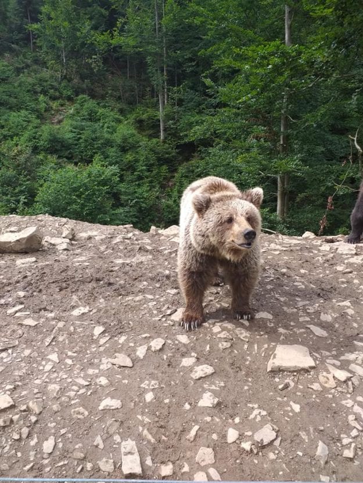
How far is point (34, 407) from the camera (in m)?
2.246
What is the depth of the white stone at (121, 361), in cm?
269.7
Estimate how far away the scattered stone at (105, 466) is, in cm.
191.7
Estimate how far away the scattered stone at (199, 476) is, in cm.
187.8
